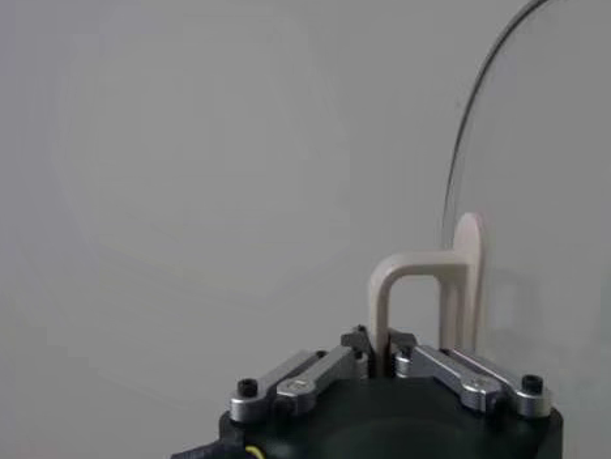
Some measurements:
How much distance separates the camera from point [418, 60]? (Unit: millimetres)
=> 507 millimetres
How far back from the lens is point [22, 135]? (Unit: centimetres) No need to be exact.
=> 67 centimetres
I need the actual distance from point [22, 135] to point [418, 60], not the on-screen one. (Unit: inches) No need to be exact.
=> 23 inches
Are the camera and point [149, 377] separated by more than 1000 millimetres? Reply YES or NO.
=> NO
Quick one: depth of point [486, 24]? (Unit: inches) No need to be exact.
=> 19 inches
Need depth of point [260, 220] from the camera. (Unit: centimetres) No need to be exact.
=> 60 centimetres
